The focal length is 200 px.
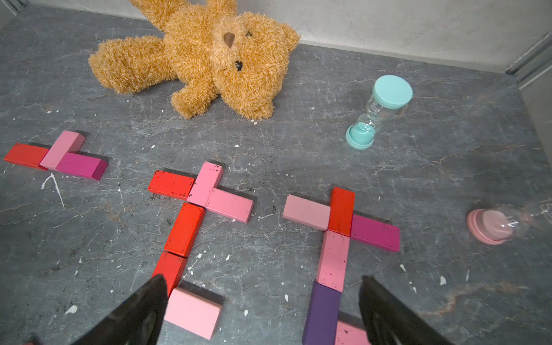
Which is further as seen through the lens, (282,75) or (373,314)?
(282,75)

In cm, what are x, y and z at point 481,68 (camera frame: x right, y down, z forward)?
(41.9, -19.8, 42.4)

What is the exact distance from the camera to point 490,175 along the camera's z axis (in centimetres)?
31.4

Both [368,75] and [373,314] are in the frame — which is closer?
[373,314]

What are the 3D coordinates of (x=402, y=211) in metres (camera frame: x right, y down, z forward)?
(0.178, 0.052, 0.285)

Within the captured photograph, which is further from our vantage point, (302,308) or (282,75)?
(282,75)

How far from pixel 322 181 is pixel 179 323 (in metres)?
0.243

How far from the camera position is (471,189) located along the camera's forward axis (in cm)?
30.3

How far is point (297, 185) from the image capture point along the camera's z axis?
11.52 inches

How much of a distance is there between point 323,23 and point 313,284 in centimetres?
45.6

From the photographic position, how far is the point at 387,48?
1.414ft

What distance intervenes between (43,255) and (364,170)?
458 millimetres

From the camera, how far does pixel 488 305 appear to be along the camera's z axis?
0.245 m

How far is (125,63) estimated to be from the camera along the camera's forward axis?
291mm

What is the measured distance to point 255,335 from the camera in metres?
0.220

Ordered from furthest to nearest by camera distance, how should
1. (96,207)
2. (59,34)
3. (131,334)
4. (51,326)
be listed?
(59,34), (96,207), (51,326), (131,334)

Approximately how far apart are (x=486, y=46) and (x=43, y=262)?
0.807 m

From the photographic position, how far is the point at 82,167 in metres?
0.274

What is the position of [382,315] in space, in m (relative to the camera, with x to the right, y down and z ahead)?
(0.042, 0.053, 0.080)

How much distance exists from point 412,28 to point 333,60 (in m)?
0.161

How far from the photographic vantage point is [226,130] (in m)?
0.326

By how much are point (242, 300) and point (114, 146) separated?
0.297 metres

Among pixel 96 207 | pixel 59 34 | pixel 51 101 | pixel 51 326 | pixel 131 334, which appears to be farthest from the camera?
pixel 59 34
